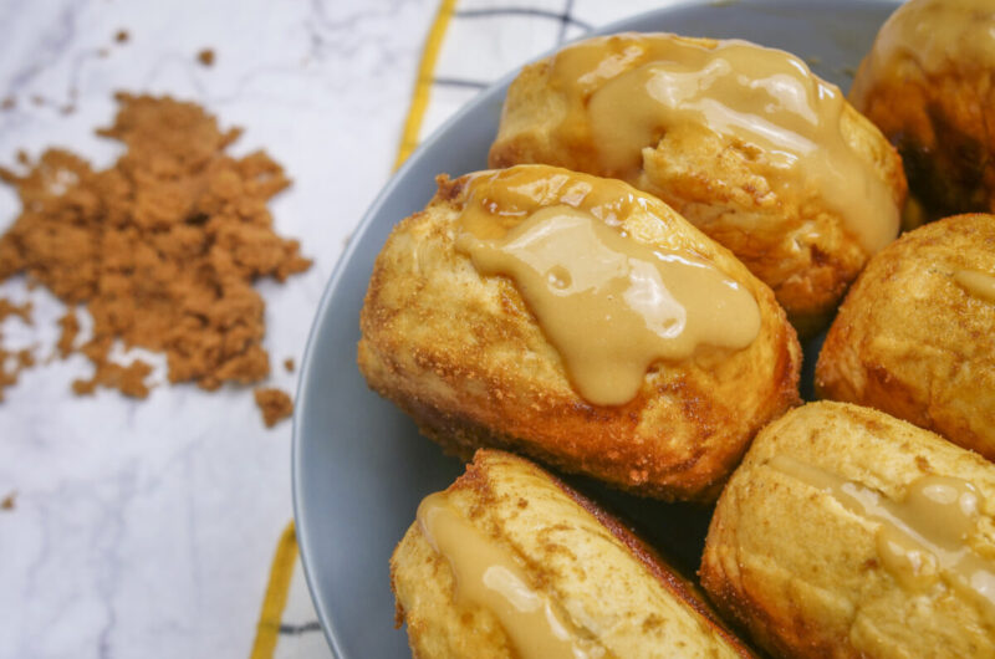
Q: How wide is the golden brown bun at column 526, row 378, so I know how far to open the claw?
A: about 5.4 cm
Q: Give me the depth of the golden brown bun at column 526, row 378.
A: about 24.1 cm
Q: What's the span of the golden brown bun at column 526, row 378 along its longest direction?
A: about 8.0 cm
